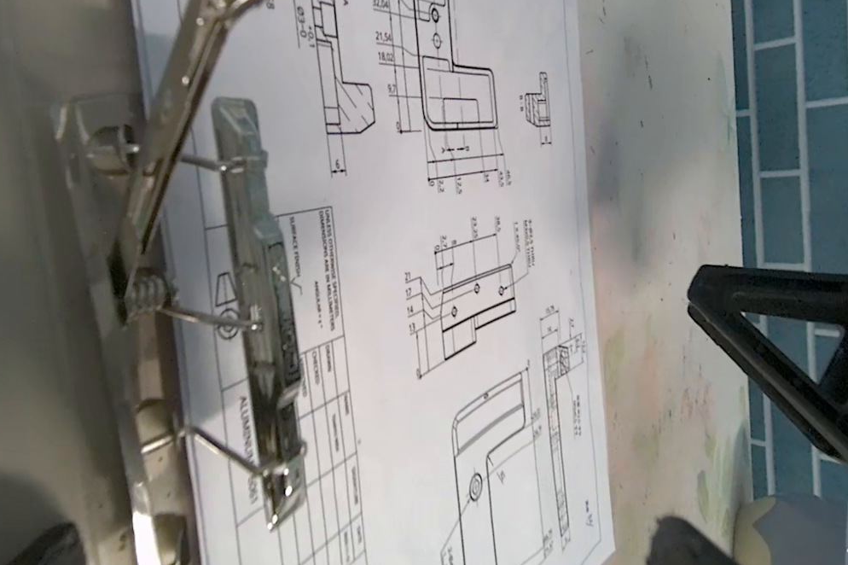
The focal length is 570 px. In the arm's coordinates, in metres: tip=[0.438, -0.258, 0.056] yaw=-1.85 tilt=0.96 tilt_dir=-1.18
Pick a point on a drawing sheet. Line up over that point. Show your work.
Drawing sheet: pixel (451, 203)
Where the gripper would land: (221, 482)
Offset right in the image ~ 0.090 m
Offset up in the image ~ 0.059 m
Image right, in the arm's axes = (cos(yaw), sin(yaw)) = (cos(-1.85), sin(-1.85)) = (-0.276, -0.961)
Image up, in the arm's axes = (-sin(yaw), cos(yaw)) = (0.961, -0.276)
Move = offset right * image right + offset up * image up = 0.090 * (-0.276, -0.961) + 0.059 * (0.961, -0.276) = (0.032, -0.103) m
New position = tip + move = (0.438, -0.258) + (0.032, -0.103) = (0.470, -0.361) m
Distance to move = sqrt(0.032**2 + (-0.103)**2) = 0.108 m
Lined up already (within 0.02 m)? 0.108 >= 0.02, so no
